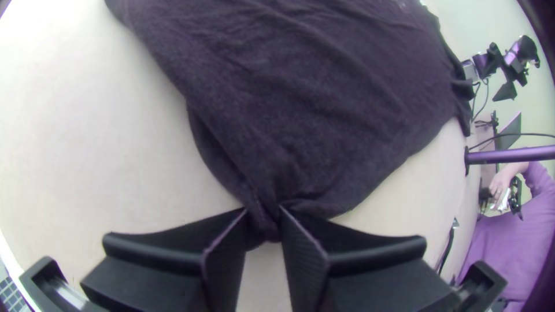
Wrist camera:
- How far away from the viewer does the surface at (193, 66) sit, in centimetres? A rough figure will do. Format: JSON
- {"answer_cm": 10}
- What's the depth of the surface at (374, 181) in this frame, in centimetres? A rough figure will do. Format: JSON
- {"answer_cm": 14}
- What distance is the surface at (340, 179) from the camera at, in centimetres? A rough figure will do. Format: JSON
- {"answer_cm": 13}
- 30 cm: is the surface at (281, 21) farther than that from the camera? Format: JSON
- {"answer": false}
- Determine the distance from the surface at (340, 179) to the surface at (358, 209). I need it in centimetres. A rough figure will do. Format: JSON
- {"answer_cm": 3}
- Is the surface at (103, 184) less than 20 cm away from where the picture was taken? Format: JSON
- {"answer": true}
